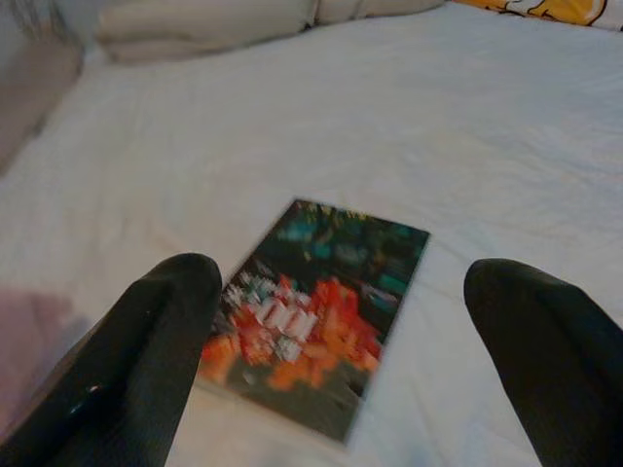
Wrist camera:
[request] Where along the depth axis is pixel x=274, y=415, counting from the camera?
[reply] About 25.2 centimetres.
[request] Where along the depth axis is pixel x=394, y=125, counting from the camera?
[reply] About 54.5 centimetres.
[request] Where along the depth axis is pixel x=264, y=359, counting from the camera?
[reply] About 28.0 centimetres.
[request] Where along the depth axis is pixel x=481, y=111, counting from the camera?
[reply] About 55.3 centimetres.
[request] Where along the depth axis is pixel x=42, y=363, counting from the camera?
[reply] About 26.4 centimetres.
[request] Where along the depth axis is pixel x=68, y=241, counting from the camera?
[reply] About 42.2 centimetres.
